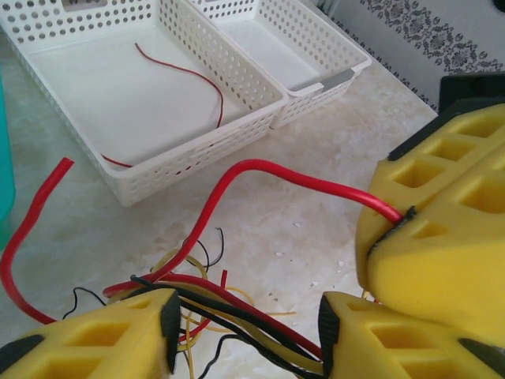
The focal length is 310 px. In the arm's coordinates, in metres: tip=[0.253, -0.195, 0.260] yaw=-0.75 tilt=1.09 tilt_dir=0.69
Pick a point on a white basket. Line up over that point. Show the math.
White basket: at (132, 110)
Going straight down, the gripper lands at: (183, 376)
Gap right in the picture ≈ -0.114 m
Gap up in the picture ≈ 0.327 m
Picture right, in the arm's axes = (cos(yaw), sin(yaw)) = (cos(-0.75), sin(-0.75)) = (0.732, -0.682)
Picture up, in the arm's axes = (-sin(yaw), cos(yaw)) = (0.682, 0.732)
Move = gap right * picture right + gap up * picture up = -0.114 * (0.732, -0.682) + 0.327 * (0.682, 0.732) = (0.140, 0.317) m
New position = tip + move = (0.253, -0.195) + (0.140, 0.317) = (0.393, 0.122) m
Distance to move = sqrt(0.140^2 + 0.317^2) = 0.347 m
Already lined up (within 0.02 m)? 0.347 >= 0.02, so no
